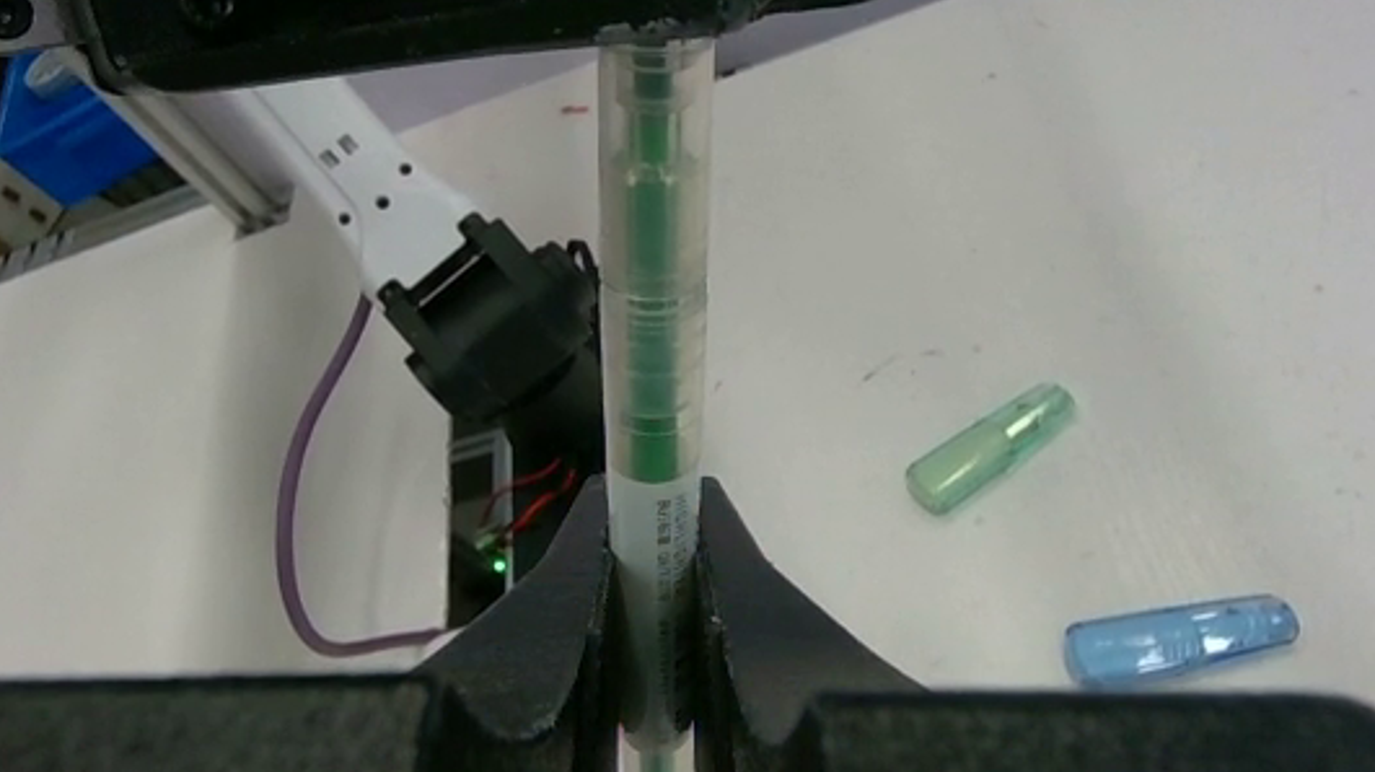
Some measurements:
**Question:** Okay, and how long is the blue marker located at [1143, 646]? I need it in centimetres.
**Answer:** 9cm

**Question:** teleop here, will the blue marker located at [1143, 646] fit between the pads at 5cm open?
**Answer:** yes

